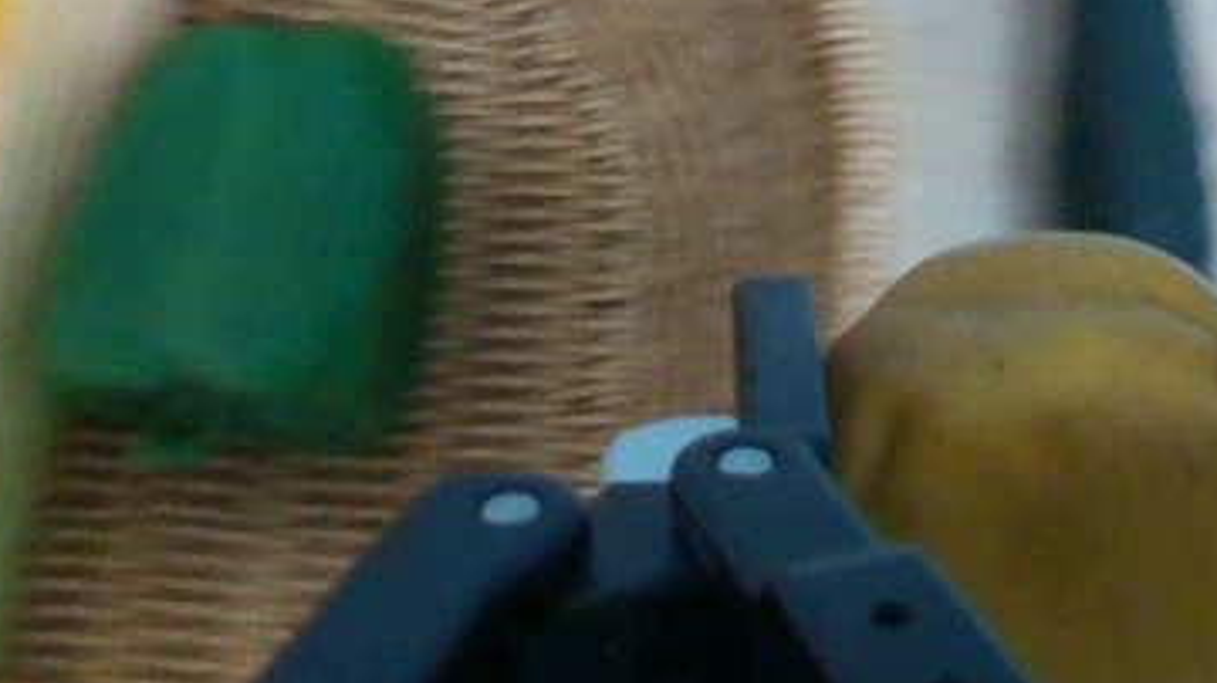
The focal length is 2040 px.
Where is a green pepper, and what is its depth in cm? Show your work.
Position in the image: (245, 282)
Endpoints: (234, 438), (255, 26)
Span in pixels = √((255 - 234)² + (438 - 26)²) = 413 px
Actual span ≈ 7.8 cm
Depth = focal length × actual span / span in pixels = 2040 × 7.8 / 413 = 38.5 cm
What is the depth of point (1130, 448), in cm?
16.6
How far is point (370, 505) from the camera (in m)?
0.421
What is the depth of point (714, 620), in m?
0.137
